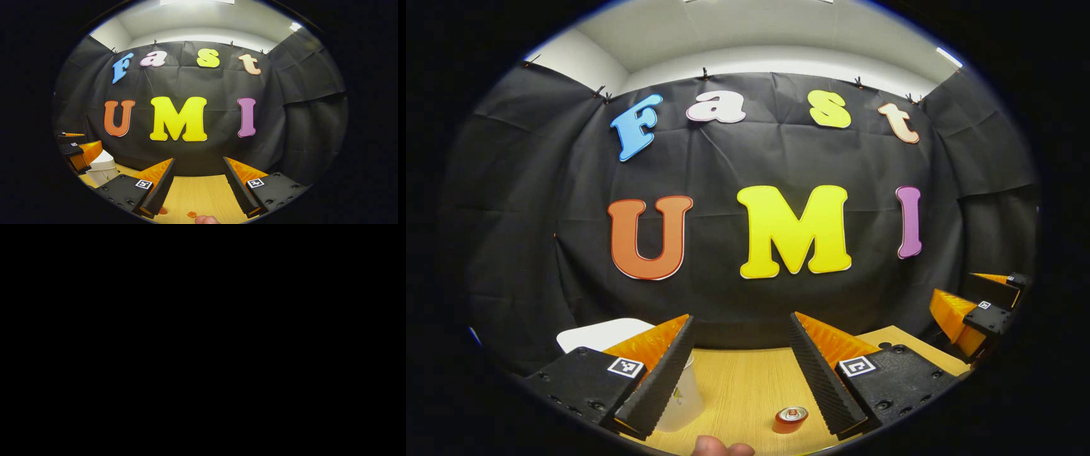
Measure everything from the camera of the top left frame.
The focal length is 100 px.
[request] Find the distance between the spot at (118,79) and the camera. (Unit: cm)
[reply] 52.1 cm
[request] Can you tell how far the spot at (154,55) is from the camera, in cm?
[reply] 63.2 cm
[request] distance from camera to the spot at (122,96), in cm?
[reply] 53.3 cm
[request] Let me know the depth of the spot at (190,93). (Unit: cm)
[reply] 60.0 cm
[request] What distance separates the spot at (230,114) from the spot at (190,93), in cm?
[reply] 29.5 cm
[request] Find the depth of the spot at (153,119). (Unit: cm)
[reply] 54.6 cm
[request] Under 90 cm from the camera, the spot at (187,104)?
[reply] yes
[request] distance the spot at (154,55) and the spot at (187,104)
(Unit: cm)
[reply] 58.6 cm
